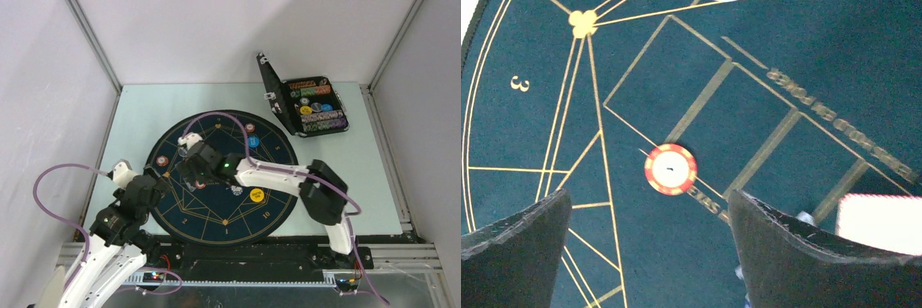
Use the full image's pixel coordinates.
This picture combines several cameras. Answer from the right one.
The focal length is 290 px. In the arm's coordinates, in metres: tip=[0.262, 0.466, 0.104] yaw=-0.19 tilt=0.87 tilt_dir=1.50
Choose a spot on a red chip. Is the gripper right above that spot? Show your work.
Red chip: pixel (669, 169)
Spot straight below the gripper: (664, 180)
Offset right in the image: about 0.004 m
Offset up in the image: about 0.009 m
Image right, in the arm's axes = (cos(yaw), sin(yaw)) = (cos(-0.19), sin(-0.19)) = (0.982, -0.189)
Image up, in the arm's axes = (-sin(yaw), cos(yaw)) = (0.189, 0.982)
Move = offset right * image right + offset up * image up = 0.004 * (0.982, -0.189) + 0.009 * (0.189, 0.982) = (0.006, 0.008) m
New position = tip + move = (0.262, 0.466) + (0.006, 0.008) = (0.268, 0.474) m
Distance to move = sqrt(0.006^2 + 0.008^2) = 0.010 m
Lined up (within 0.02 m)? 0.010 < 0.02, so yes
